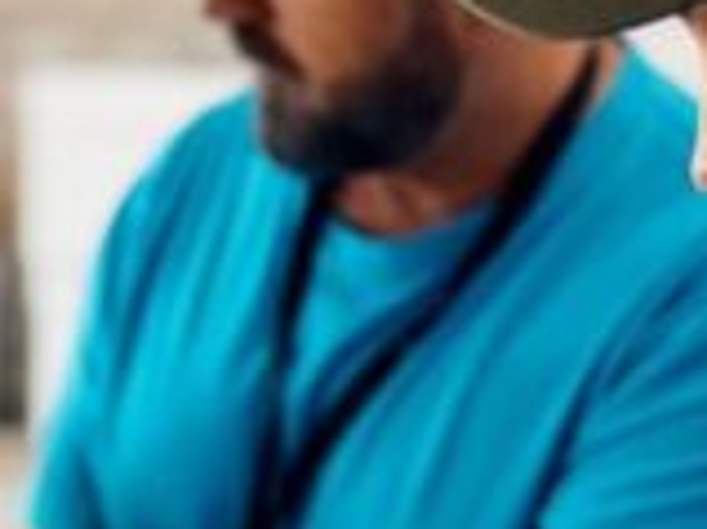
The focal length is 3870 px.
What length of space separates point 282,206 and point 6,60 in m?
6.01

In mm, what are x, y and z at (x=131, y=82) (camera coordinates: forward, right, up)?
(7304, -419, 344)

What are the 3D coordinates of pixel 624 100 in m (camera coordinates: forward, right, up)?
(1.91, 0.13, 0.08)

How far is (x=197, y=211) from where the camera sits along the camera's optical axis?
6.59 feet

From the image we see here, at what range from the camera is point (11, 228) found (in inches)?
316

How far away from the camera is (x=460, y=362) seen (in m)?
1.84

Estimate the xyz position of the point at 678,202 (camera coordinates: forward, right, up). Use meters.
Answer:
(1.85, 0.15, 0.03)

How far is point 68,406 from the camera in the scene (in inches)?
80.0

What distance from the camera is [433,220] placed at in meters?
1.90

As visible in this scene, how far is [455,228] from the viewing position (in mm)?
1880

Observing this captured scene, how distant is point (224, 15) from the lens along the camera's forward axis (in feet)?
6.22

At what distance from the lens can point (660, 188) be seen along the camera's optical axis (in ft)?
6.07

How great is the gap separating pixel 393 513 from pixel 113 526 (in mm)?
203

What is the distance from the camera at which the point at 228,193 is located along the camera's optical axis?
199 centimetres
